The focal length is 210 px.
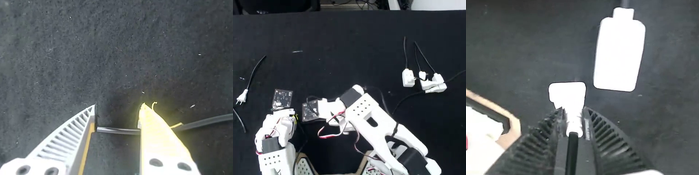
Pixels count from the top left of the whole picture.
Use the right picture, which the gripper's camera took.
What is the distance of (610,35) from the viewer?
0.136 m

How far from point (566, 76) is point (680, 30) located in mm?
92

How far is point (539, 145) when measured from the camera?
0.095 m

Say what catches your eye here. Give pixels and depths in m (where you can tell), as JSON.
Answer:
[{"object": "small white two-prong plug", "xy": [567, 95]}, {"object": "smooth white rectangular socket", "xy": [619, 56], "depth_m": 0.140}]

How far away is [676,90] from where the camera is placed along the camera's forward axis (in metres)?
0.171

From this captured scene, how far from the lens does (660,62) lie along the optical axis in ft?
0.528

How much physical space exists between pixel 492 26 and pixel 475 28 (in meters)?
0.013

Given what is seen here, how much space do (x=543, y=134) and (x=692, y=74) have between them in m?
0.128

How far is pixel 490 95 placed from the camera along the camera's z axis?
0.181m

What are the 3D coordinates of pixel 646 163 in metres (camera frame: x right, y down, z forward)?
(0.026, 0.031, 0.084)

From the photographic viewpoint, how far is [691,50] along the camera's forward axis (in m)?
0.156

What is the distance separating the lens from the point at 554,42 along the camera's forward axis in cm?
15.6

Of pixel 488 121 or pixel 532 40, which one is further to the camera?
pixel 488 121

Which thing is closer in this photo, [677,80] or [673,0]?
[673,0]

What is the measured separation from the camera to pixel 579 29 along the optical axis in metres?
0.151

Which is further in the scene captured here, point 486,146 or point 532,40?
point 486,146

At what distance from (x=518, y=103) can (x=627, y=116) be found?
0.097 metres

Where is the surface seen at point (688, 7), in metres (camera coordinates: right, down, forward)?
(0.073, -0.055, 0.142)
